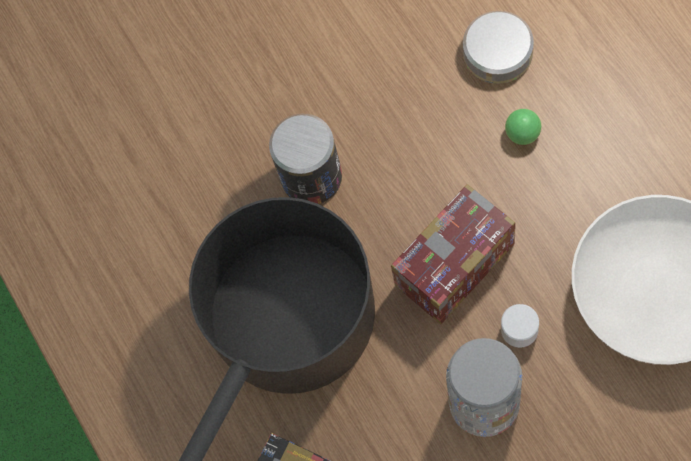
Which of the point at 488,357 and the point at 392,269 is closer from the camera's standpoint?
the point at 488,357

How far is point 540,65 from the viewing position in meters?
1.77

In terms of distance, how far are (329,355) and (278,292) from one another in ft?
0.56

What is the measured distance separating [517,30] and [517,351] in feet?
1.28

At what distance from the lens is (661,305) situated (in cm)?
164.7

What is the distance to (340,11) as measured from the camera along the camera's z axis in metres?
1.82

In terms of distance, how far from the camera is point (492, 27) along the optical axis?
175.1cm

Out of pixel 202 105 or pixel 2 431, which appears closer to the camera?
pixel 202 105

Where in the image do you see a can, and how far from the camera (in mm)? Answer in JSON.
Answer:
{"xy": [498, 47], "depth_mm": 1741}

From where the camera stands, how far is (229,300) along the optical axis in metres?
1.70

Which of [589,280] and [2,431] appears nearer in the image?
[589,280]

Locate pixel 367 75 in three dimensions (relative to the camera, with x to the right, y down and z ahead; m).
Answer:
(0.027, -0.191, 1.784)

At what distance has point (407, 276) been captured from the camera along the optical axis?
161.2 centimetres

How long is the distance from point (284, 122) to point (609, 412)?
1.606 ft

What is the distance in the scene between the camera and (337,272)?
1.70 m

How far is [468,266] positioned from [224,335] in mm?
298

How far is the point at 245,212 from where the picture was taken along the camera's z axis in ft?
5.33

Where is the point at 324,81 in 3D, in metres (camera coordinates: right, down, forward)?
(-0.025, -0.184, 1.786)
